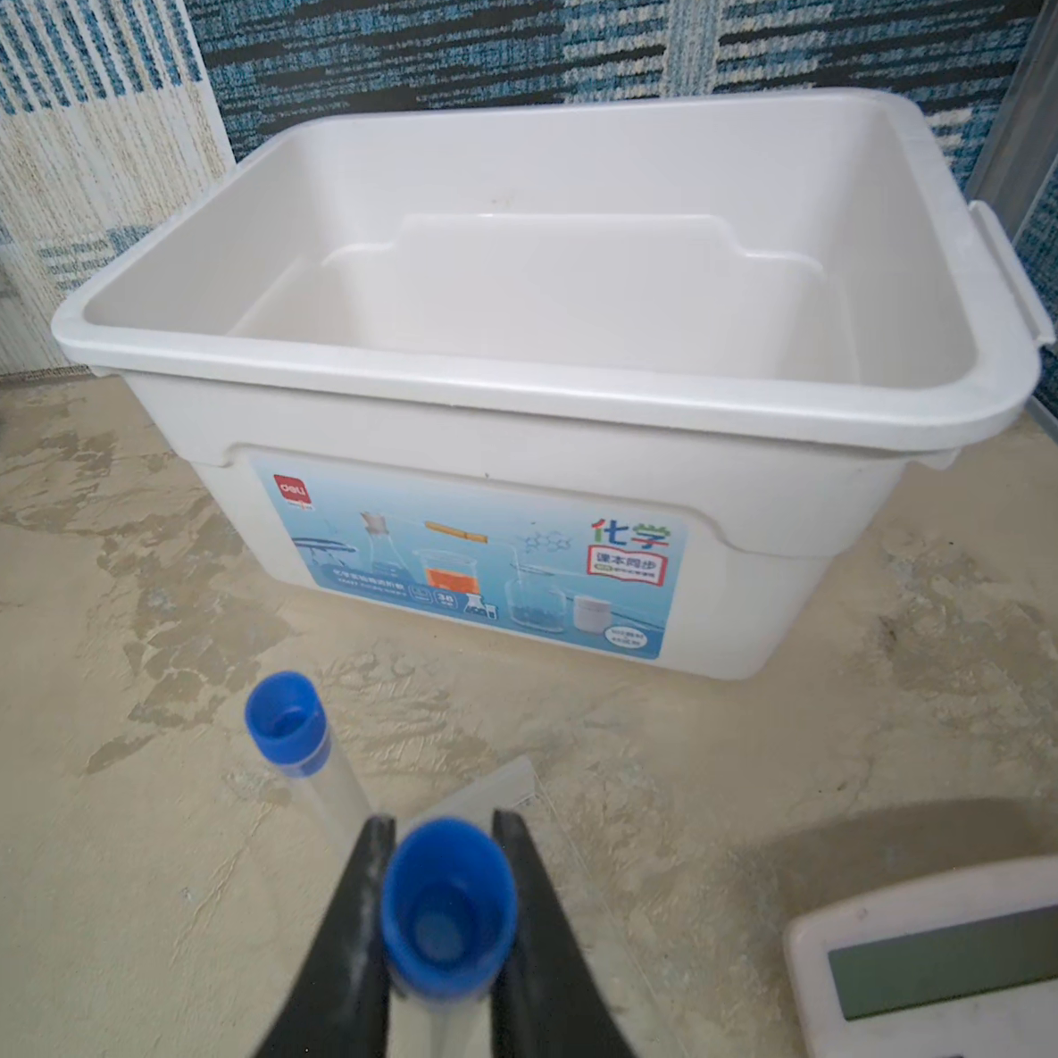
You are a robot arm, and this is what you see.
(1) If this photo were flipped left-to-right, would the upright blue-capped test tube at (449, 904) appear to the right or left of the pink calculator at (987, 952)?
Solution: right
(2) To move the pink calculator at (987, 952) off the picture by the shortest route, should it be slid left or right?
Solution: right
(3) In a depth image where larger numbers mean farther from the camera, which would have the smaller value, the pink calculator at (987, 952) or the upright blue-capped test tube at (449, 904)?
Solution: the upright blue-capped test tube
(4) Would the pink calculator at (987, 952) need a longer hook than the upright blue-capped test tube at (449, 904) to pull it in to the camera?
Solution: yes
